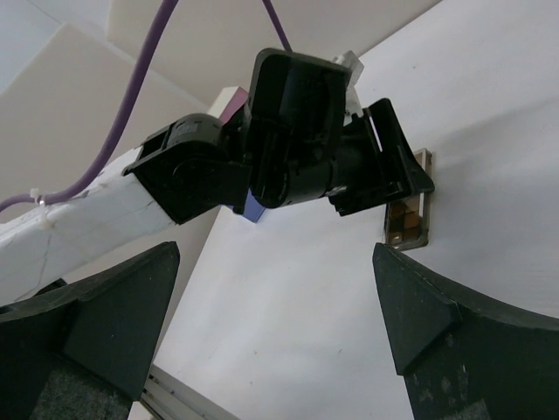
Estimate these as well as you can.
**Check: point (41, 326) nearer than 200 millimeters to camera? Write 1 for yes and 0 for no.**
1

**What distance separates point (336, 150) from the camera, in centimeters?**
27.1 centimeters

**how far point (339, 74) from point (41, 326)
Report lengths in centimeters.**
21.8 centimeters

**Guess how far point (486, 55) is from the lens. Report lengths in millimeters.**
428 millimeters

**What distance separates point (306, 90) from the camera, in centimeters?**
23.8 centimeters

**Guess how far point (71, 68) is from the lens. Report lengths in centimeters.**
83.6 centimeters

